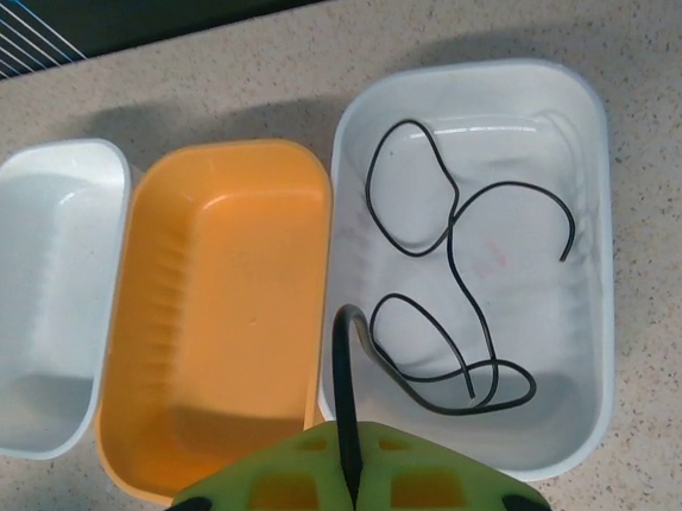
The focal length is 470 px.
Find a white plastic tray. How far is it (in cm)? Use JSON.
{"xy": [46, 238], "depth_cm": 43.8}
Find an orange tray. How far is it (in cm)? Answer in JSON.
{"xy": [210, 376], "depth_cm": 36.7}
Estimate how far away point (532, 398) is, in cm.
29.8
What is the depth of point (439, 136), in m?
0.347
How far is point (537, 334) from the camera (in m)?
0.306
